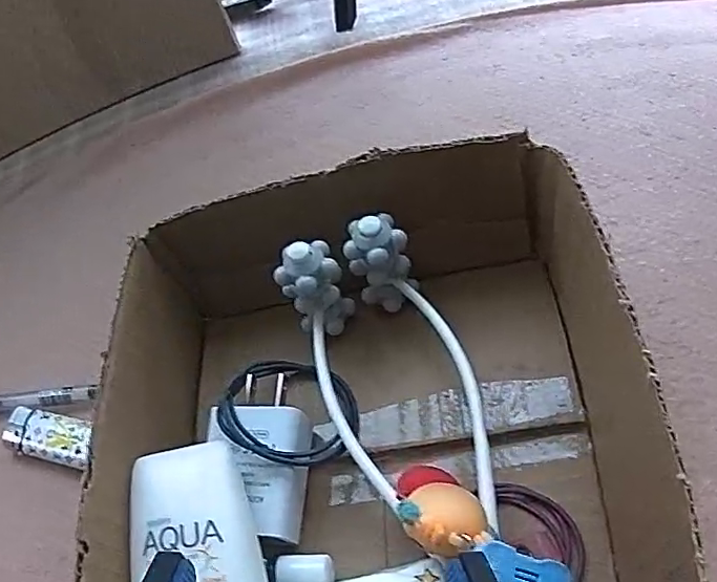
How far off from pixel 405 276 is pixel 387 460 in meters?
0.072

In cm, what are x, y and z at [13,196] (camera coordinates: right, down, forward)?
(-25.4, -7.9, 43.2)

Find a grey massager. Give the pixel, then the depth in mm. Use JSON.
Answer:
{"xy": [308, 279], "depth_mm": 235}

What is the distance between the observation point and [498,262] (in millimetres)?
271

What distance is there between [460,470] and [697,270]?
0.452 ft

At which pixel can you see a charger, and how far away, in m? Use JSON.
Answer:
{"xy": [262, 430], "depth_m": 0.219}

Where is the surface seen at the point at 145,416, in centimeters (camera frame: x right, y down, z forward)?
(-7.8, 4.5, 22.6)

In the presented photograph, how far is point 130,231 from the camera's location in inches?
14.16

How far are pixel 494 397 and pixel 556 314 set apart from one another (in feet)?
0.147

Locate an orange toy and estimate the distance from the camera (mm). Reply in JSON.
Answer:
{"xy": [444, 513], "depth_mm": 177}

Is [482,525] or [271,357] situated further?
[271,357]

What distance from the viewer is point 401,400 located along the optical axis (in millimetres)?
243

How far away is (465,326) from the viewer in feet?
0.841

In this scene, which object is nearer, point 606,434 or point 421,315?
point 606,434

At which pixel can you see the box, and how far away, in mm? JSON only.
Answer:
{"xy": [650, 408], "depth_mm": 162}

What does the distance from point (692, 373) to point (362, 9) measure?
358mm

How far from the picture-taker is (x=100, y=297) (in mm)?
333

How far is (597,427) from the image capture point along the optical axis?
8.31 inches

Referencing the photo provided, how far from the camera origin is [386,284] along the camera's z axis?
250 mm

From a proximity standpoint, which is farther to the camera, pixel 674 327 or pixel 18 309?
pixel 18 309

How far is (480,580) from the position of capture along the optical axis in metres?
0.098
